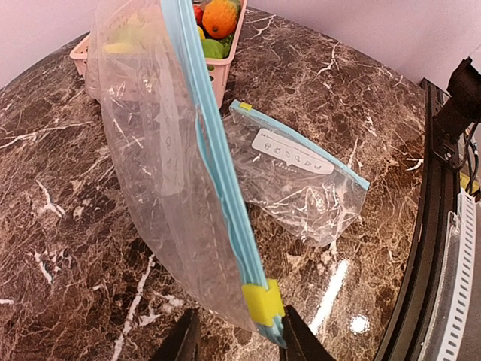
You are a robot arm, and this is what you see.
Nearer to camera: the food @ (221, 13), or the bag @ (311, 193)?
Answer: The bag
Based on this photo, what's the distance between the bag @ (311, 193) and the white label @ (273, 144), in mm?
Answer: About 69 millimetres
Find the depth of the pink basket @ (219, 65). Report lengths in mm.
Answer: About 256 millimetres
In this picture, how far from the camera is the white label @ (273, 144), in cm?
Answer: About 26.5 centimetres
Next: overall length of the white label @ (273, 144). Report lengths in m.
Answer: About 0.087 metres
